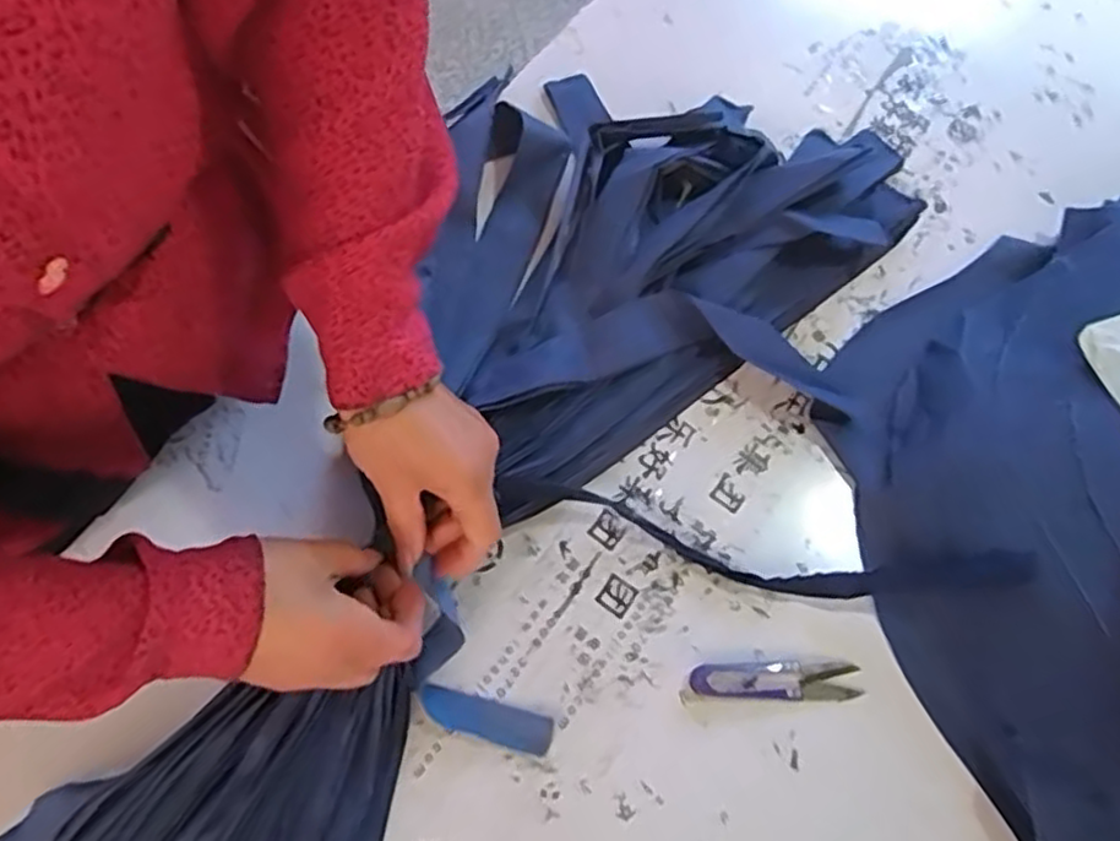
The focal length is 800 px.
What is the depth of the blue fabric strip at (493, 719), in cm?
47.8
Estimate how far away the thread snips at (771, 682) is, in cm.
49.5
